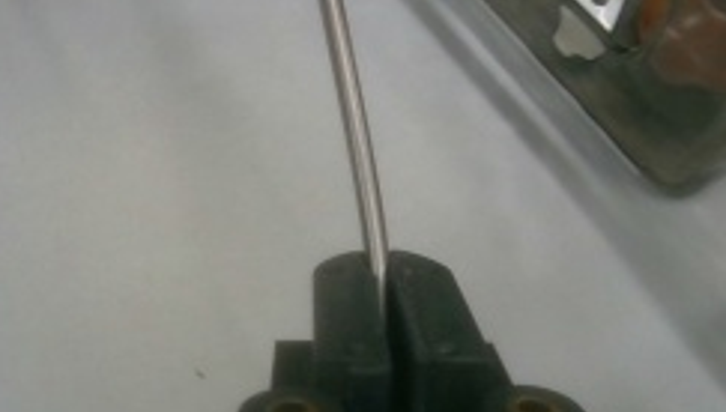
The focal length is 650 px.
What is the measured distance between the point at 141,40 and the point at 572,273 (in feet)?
0.547

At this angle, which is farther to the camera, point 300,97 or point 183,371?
point 300,97

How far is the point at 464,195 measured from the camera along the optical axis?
20.7 cm

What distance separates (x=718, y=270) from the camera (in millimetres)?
197

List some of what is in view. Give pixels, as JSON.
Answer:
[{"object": "rod", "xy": [345, 67]}]

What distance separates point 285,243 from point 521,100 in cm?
9.3

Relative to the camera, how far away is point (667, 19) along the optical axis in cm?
17.1

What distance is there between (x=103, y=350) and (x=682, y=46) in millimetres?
176

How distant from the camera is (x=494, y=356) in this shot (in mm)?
78

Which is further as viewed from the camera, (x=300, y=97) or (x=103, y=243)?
(x=300, y=97)

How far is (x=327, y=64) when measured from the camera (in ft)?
0.753

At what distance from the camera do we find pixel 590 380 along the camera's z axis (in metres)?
0.182

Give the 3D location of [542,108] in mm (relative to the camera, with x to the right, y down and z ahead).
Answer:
(59, -32, 222)

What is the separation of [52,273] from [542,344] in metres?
0.148

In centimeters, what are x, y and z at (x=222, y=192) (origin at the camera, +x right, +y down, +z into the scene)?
(-4.5, -0.4, 20.7)

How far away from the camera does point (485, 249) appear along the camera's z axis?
0.199 m

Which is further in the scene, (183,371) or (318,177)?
(318,177)

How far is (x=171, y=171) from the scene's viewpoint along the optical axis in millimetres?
210
